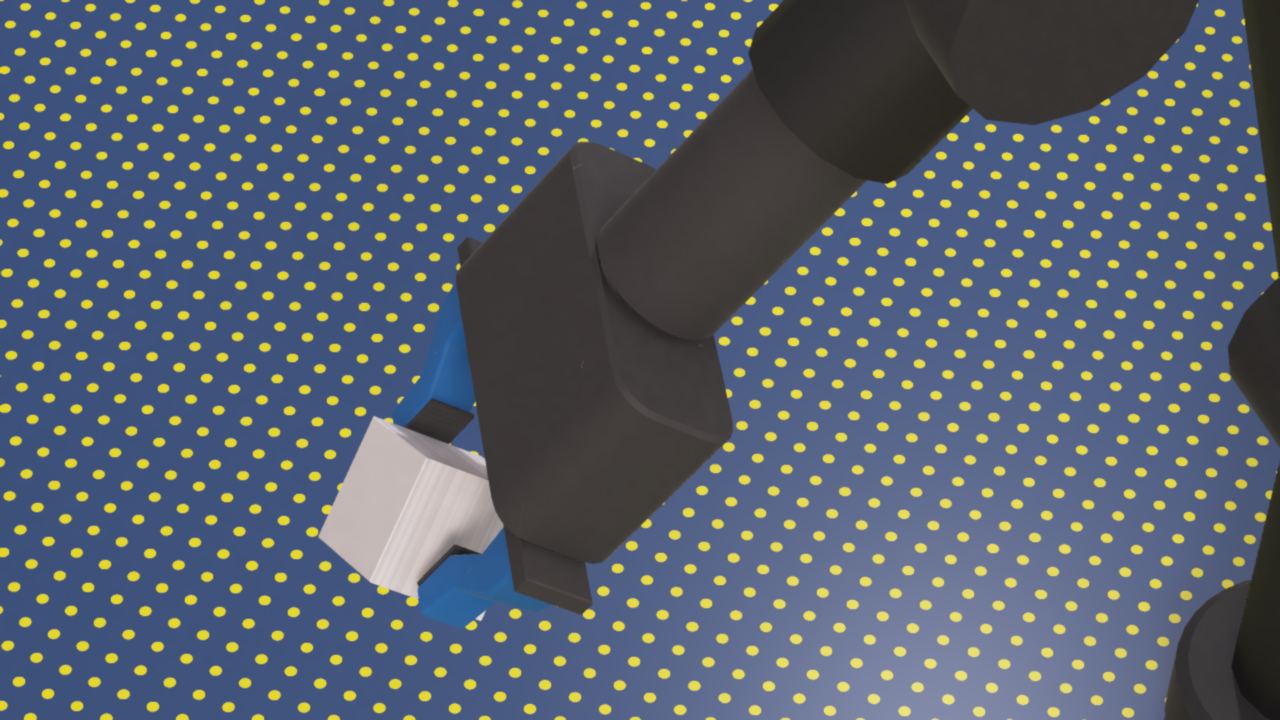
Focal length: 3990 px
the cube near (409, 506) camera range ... 3.5 feet.
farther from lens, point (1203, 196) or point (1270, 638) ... Point (1203, 196).
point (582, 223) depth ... 3.4 feet.
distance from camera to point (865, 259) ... 5.0 feet.
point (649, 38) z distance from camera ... 5.3 feet.
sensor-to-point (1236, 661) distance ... 4.4 feet.
